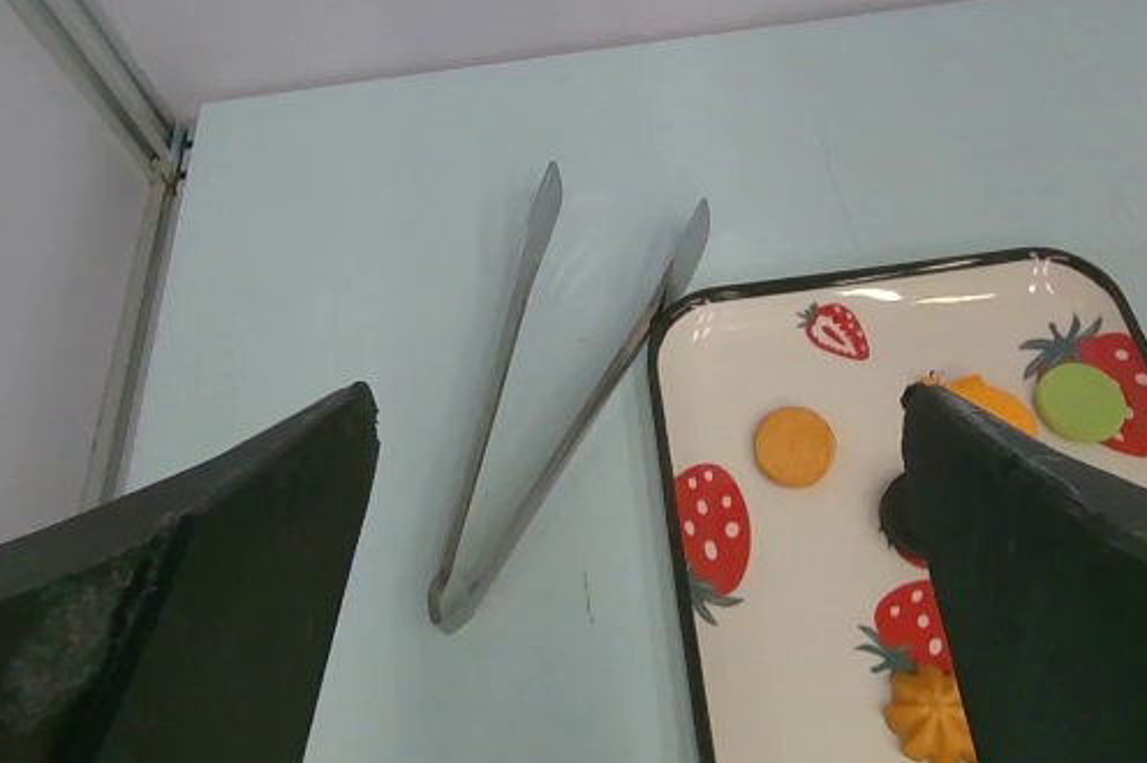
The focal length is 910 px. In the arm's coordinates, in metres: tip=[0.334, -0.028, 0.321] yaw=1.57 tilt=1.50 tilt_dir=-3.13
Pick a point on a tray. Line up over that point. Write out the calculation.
Tray: at (801, 754)
Where the gripper would land: (693, 736)
Gap right in the picture ≈ 0.047 m
Gap up in the picture ≈ -0.007 m
Picture right, in the arm's axes = (cos(yaw), sin(yaw)) = (cos(1.57), sin(1.57)) = (0.001, 1.000)
Picture up, in the arm's axes = (-sin(yaw), cos(yaw)) = (-1.000, 0.001)
Move = gap right × picture right + gap up × picture up = 0.047 × (0.001, 1.000) + (-0.007) × (-1.000, 0.001) = (0.007, 0.047) m
New position = tip + move = (0.334, -0.028) + (0.007, 0.047) = (0.341, 0.019) m
Length of the move = √(0.007² + 0.047²) = 0.048 m
Lined up to begin with (within 0.02 m)? 0.048 ≥ 0.02, so no
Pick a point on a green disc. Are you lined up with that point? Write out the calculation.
Green disc: at (1078, 398)
Where the gripper would land: (693, 736)
Gap right in the picture ≈ 0.207 m
Gap up in the picture ≈ 0.158 m
Picture right, in the arm's axes = (cos(yaw), sin(yaw)) = (cos(1.57), sin(1.57)) = (0.001, 1.000)
Picture up, in the arm's axes = (-sin(yaw), cos(yaw)) = (-1.000, 0.001)
Move = gap right × picture right + gap up × picture up = 0.207 × (0.001, 1.000) + 0.158 × (-1.000, 0.001) = (-0.158, 0.207) m
New position = tip + move = (0.334, -0.028) + (-0.158, 0.207) = (0.176, 0.179) m
Length of the move = √((-0.158)² + 0.207²) = 0.260 m
Lined up (within 0.02 m)? 0.260 ≥ 0.02, so no
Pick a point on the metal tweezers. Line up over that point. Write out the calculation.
Metal tweezers: at (449, 611)
Where the gripper would land: (693, 736)
Gap right in the picture ≈ -0.117 m
Gap up in the picture ≈ 0.058 m
Picture right, in the arm's axes = (cos(yaw), sin(yaw)) = (cos(1.57), sin(1.57)) = (0.001, 1.000)
Picture up, in the arm's axes = (-sin(yaw), cos(yaw)) = (-1.000, 0.001)
Move = gap right × picture right + gap up × picture up = -0.117 × (0.001, 1.000) + 0.058 × (-1.000, 0.001) = (-0.058, -0.117) m
New position = tip + move = (0.334, -0.028) + (-0.058, -0.117) = (0.276, -0.145) m
Length of the move = √((-0.058)² + (-0.117)²) = 0.131 m
Lined up to begin with (within 0.02 m)? 0.131 ≥ 0.02, so no
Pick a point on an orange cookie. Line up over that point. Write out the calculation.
Orange cookie: at (794, 438)
Where the gripper would land: (693, 736)
Gap right in the picture ≈ 0.057 m
Gap up in the picture ≈ 0.141 m
Picture right, in the arm's axes = (cos(yaw), sin(yaw)) = (cos(1.57), sin(1.57)) = (0.001, 1.000)
Picture up, in the arm's axes = (-sin(yaw), cos(yaw)) = (-1.000, 0.001)
Move = gap right × picture right + gap up × picture up = 0.057 × (0.001, 1.000) + 0.141 × (-1.000, 0.001) = (-0.141, 0.057) m
New position = tip + move = (0.334, -0.028) + (-0.141, 0.057) = (0.193, 0.029) m
Length of the move = √((-0.141)² + 0.057²) = 0.152 m
Lined up to begin with (within 0.02 m)? 0.152 ≥ 0.02, so no
